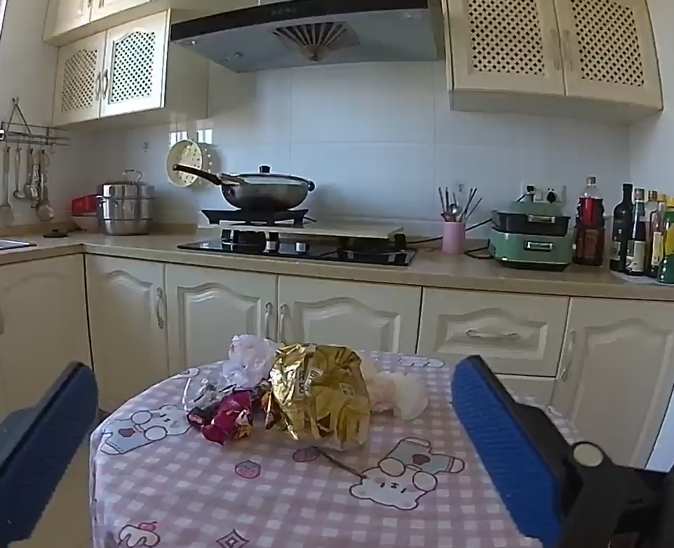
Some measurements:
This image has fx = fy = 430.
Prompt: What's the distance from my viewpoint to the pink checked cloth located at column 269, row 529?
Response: 0.32 meters

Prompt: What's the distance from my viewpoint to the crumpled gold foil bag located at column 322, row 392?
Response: 0.47 meters

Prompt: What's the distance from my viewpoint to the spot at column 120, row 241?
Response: 1.52 meters

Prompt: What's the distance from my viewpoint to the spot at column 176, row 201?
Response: 1.95 meters

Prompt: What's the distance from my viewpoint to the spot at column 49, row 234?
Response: 1.58 meters

